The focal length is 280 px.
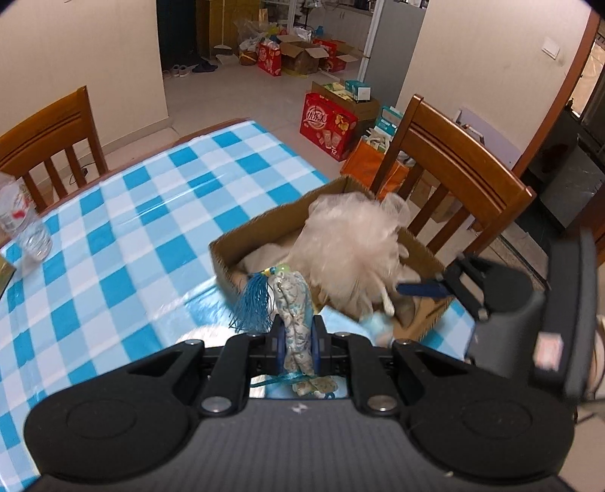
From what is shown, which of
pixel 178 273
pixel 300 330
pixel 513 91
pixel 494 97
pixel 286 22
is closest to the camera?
pixel 300 330

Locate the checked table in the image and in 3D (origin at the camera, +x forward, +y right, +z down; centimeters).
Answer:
(132, 227), at (43.0, -29.2, -4.7)

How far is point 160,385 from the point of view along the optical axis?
6.2cm

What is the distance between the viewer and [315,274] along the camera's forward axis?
0.33 meters

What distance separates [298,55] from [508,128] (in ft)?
7.50

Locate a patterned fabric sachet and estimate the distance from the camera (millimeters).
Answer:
(293, 299), 140 millimeters

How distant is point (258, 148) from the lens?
22.95 inches

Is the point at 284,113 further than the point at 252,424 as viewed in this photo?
Yes

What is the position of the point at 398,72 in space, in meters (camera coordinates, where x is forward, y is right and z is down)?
(1.660, 0.720, -1.329)

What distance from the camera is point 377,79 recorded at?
5.964 feet

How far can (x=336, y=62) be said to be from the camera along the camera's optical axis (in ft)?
9.32

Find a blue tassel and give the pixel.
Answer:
(252, 307)

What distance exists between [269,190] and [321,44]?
3.29m

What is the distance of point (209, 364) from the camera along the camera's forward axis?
9.0cm

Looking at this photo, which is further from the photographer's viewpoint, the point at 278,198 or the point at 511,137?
the point at 511,137

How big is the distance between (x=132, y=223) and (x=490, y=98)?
67.76 inches

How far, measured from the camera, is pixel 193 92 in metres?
2.27

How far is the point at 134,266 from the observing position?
39.1 cm

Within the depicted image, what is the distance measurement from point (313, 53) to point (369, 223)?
121.19 inches

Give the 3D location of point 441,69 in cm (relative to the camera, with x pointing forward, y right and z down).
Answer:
(123.7, 82.8, -108.3)

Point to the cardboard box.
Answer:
(242, 246)
